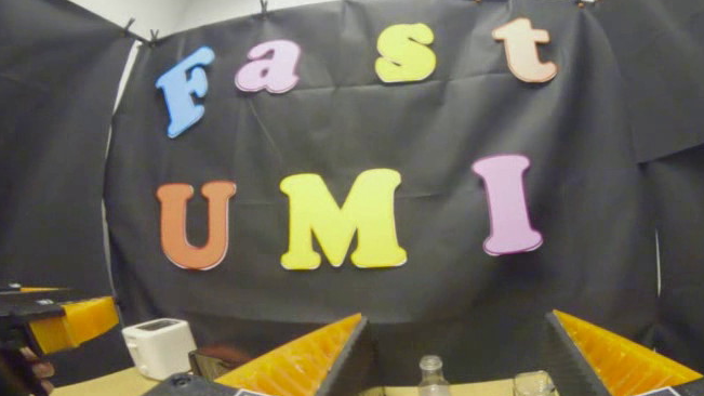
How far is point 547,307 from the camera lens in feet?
2.570

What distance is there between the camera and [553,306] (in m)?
0.779

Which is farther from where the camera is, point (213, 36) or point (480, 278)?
point (213, 36)

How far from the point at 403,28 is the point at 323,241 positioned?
78.6cm

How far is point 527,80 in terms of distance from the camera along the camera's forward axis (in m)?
0.890

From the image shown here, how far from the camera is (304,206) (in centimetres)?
96.7

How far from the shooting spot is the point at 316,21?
1.071 m

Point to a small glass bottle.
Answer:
(433,394)

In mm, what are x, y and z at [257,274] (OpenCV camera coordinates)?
(-280, 244, 967)

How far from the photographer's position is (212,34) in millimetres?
1121

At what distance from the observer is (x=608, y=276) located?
2.423 feet

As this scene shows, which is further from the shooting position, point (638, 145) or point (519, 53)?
point (519, 53)

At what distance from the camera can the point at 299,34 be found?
107.2 centimetres

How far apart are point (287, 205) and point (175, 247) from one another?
40.9 cm

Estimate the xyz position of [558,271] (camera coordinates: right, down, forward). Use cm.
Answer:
(53.5, 23.2, 79.3)

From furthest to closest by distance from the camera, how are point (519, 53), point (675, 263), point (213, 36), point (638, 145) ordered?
point (213, 36) > point (519, 53) > point (638, 145) > point (675, 263)

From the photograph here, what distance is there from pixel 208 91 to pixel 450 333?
44.11 inches

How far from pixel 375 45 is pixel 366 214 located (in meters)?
0.598
